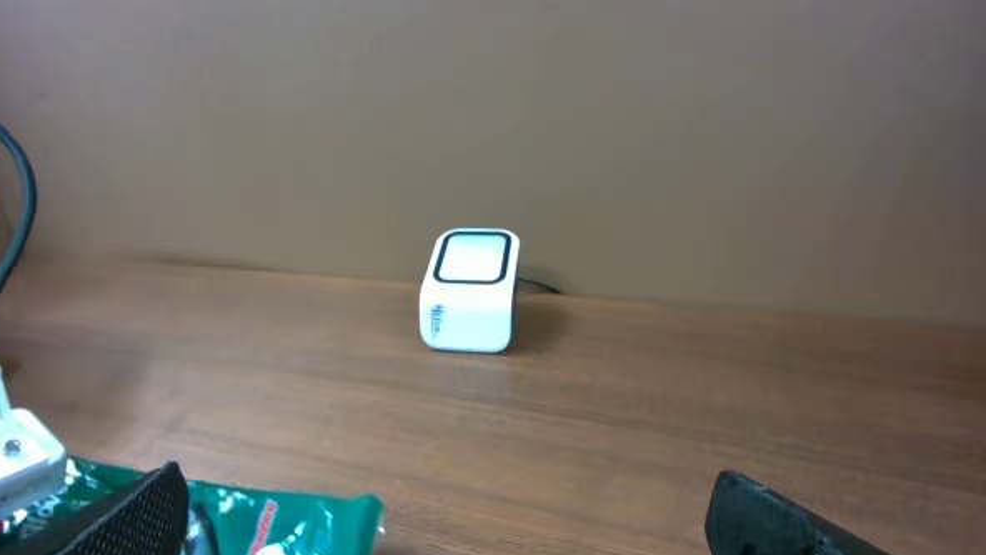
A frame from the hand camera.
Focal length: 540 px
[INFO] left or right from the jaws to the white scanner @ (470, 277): Right.
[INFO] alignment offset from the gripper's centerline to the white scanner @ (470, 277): 1 inch to the right and 5 inches down.
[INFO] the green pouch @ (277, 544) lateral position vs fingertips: 4 inches to the left.
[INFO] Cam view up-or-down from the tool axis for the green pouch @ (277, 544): Down.
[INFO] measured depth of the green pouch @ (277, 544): 11 inches.
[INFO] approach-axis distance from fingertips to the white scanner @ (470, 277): 16 inches.
